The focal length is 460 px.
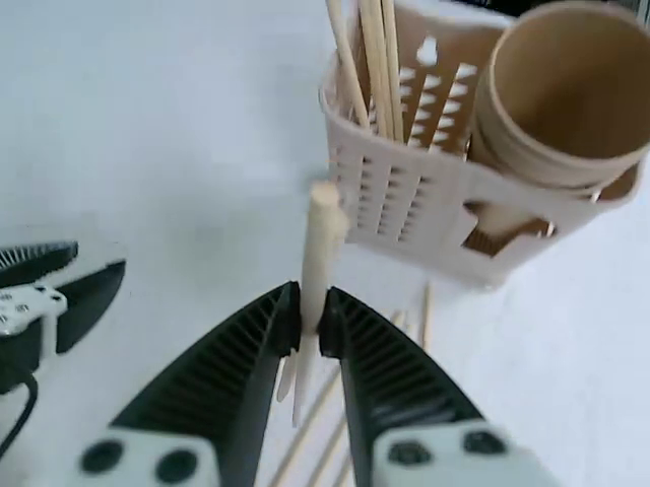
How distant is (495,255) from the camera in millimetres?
291

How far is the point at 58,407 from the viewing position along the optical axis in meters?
0.316

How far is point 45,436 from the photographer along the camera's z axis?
310 mm

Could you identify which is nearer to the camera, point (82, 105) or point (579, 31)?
point (579, 31)

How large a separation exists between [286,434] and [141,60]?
335 millimetres

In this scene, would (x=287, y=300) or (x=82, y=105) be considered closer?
(x=287, y=300)

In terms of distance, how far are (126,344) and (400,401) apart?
0.961 feet

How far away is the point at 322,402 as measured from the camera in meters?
0.318

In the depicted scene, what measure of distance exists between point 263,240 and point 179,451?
0.285 meters

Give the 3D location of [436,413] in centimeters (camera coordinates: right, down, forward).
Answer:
(1.9, 3.2, 8.7)

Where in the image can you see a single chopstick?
(321,228)

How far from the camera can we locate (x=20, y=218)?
360 mm

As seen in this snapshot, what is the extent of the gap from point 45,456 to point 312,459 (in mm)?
179

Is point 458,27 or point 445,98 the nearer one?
point 458,27

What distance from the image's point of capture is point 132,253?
35.2cm

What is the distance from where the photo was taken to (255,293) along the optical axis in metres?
0.342

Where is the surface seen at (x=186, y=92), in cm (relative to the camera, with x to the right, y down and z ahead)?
(-12.8, -13.0, 39.4)

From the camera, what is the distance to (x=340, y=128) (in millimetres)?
206
